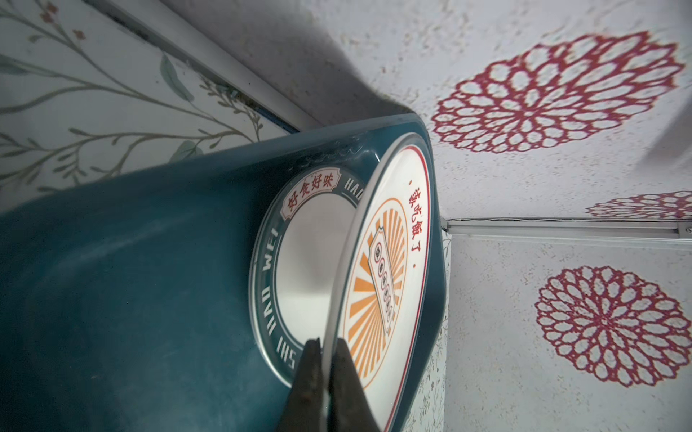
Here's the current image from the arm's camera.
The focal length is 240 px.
In the depth comparison of the spot at pixel x=403, y=243 and the spot at pixel x=499, y=308, the closer one is the spot at pixel x=403, y=243.
As far as I can tell, the spot at pixel x=454, y=363 is 25 in from the camera.
The distance from the camera to the spot at pixel x=217, y=148 is 7 in.
The distance between the lens and the spot at pixel x=235, y=74 is 8 in.
The spot at pixel x=461, y=249 has a depth from the camera of 26 in.
